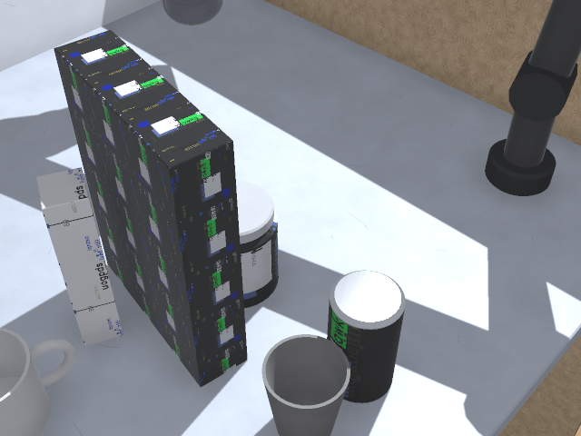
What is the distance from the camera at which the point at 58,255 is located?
0.653 m

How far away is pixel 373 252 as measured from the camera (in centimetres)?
84.1

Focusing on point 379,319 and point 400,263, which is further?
point 400,263

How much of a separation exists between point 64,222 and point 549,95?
531mm

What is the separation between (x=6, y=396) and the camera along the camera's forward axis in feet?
2.010

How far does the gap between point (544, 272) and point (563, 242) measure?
5.9 centimetres

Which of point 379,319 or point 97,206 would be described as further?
point 97,206

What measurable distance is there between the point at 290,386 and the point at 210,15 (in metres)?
0.536

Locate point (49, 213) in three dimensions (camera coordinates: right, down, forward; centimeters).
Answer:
(-20.3, -0.3, 62.0)

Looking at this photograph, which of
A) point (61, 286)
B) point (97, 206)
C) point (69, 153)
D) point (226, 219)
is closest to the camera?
point (226, 219)

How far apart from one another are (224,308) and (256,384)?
0.101 metres

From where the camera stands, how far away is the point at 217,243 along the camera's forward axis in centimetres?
60.0

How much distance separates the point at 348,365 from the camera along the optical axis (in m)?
0.626

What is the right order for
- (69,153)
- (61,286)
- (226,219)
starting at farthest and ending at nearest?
(69,153)
(61,286)
(226,219)

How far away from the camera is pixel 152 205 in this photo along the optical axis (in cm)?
58.8

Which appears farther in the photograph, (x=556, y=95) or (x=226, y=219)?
(x=556, y=95)

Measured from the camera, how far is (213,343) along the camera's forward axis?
26.77 inches

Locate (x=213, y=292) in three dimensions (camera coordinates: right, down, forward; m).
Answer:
(-0.066, 0.064, 0.635)

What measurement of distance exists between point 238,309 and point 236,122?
41.2 cm

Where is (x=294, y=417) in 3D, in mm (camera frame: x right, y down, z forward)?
(3, 166, 611)

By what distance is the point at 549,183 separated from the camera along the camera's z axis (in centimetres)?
91.4

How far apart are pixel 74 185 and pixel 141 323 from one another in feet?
0.634

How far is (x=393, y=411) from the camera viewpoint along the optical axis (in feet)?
2.271
